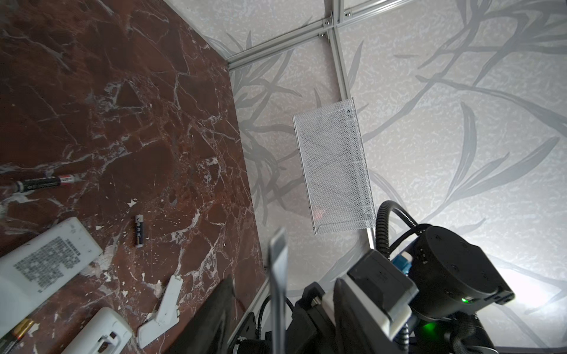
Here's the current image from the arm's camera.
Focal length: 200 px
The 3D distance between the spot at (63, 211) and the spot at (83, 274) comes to 2.7 inches.
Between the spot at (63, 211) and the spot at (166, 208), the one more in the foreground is the spot at (63, 211).
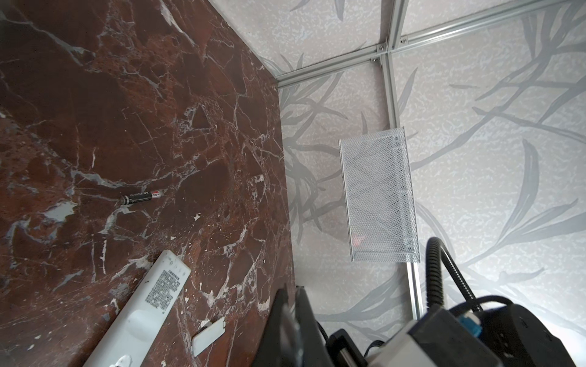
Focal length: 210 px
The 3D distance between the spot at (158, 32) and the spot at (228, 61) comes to 6.8 inches.
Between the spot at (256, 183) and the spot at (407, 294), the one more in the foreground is the spot at (256, 183).
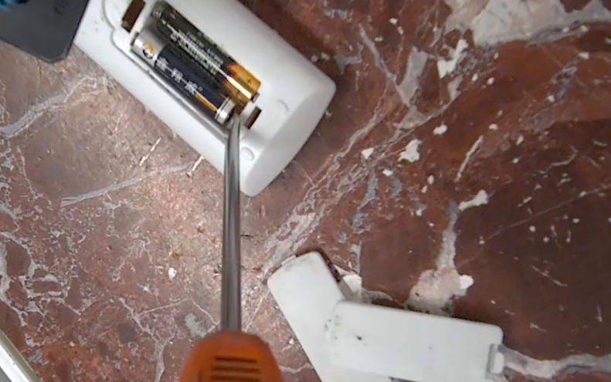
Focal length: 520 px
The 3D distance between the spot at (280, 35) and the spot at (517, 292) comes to 4.9 inches.
